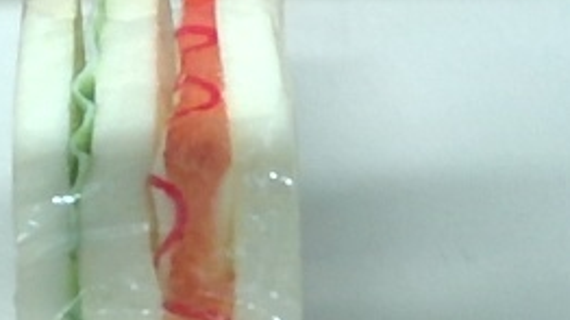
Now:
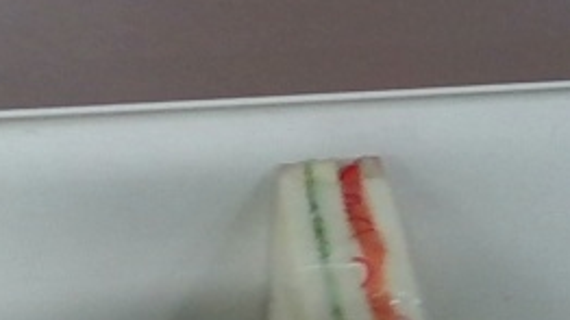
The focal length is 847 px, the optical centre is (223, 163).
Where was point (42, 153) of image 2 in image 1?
out of view
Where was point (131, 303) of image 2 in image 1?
out of view
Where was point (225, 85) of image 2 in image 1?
out of view
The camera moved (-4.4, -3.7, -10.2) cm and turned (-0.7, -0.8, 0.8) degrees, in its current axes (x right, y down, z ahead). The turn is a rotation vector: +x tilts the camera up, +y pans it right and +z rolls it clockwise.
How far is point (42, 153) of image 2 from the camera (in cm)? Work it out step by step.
Same point in image 1: out of view, so can't triangulate
Depth ≈ 37.4 cm
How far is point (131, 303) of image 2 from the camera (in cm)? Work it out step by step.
Same point in image 1: out of view, so can't triangulate
Depth ≈ 38.9 cm
